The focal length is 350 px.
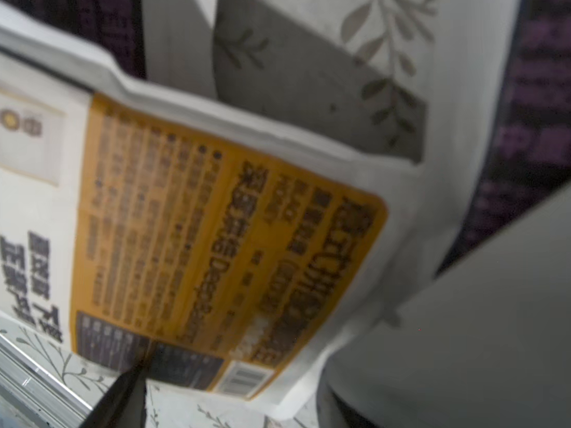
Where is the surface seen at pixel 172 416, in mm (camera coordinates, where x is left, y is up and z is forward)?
(50, -82, 151)

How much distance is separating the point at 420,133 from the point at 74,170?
0.211 ft

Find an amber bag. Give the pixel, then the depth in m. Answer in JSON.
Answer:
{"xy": [184, 231], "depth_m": 0.065}

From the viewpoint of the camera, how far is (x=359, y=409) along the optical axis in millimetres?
83

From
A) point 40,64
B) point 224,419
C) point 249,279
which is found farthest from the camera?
point 224,419

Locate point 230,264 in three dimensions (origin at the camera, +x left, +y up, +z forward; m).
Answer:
(0.012, -0.009, 0.071)

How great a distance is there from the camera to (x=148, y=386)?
146mm

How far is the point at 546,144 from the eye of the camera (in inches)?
2.48

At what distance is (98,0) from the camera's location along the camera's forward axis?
62 mm

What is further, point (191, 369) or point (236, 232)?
point (191, 369)

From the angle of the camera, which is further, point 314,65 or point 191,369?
point 191,369

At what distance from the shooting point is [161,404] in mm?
150

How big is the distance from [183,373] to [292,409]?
1.31 inches

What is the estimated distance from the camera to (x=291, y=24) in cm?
6.5

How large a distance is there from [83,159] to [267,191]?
0.033 m

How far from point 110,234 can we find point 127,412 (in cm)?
3.8

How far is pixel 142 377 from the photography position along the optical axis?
8.8 centimetres

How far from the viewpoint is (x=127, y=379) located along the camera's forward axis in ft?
0.267
